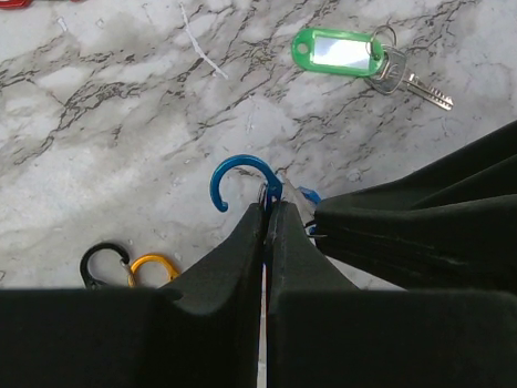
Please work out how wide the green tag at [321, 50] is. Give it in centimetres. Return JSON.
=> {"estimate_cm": 2.3}
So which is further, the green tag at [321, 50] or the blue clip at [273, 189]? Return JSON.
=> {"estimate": "green tag"}
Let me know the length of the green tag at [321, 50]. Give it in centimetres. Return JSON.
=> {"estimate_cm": 4.8}
